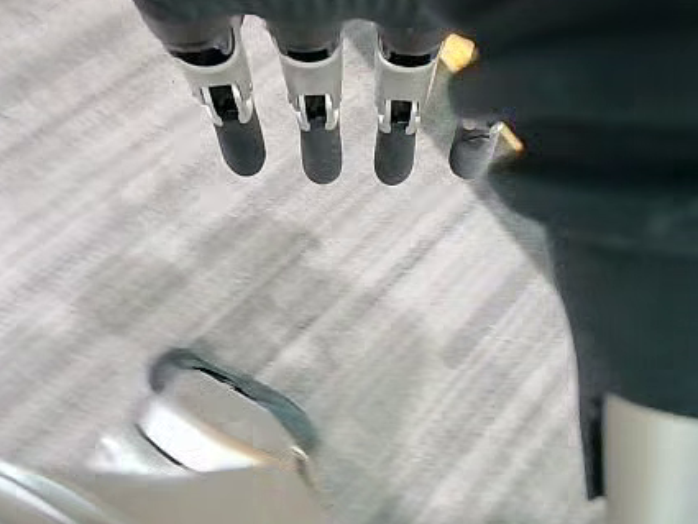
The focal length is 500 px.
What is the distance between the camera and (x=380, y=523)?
0.542 m

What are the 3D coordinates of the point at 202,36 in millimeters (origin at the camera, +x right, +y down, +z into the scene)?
(-33, -51, 113)

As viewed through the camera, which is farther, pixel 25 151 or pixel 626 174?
pixel 25 151

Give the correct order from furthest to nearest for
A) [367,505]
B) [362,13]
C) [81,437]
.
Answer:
[367,505]
[81,437]
[362,13]

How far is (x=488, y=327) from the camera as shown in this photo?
599 mm

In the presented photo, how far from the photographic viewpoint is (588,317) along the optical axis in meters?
0.061

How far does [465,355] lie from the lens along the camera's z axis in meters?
0.588

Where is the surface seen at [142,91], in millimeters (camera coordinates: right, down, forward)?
(-225, -187, 554)

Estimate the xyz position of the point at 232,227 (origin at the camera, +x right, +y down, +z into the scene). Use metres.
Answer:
(-0.127, -0.038, 0.553)

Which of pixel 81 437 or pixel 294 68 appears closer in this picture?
pixel 294 68

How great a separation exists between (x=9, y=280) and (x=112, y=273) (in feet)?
0.299

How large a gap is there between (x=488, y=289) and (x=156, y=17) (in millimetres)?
554

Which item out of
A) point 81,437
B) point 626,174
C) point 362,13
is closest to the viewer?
point 626,174

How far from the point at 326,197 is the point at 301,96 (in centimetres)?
42.2

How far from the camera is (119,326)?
0.515 m

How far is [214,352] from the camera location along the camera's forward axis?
530mm

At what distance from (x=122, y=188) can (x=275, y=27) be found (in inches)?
19.17

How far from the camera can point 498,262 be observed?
614mm

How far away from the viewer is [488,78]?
63 mm

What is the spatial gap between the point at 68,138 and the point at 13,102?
6.3cm

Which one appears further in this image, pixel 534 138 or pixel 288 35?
pixel 288 35

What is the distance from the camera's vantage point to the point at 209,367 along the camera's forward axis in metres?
0.525

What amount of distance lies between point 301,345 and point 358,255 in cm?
12.1
